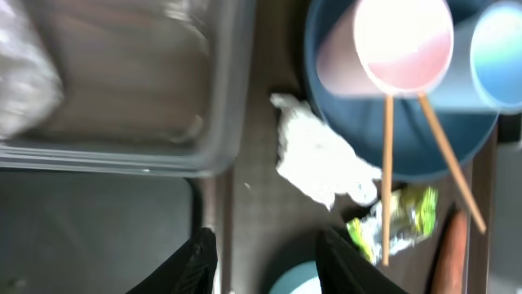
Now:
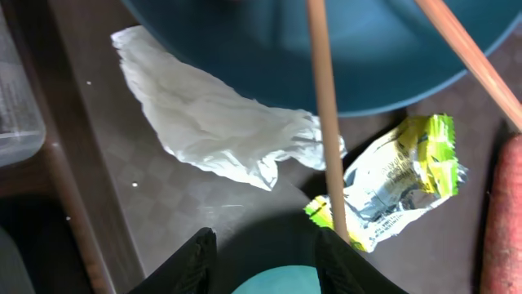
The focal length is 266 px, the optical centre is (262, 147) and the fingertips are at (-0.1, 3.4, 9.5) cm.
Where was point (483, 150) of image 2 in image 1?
[441, 217]
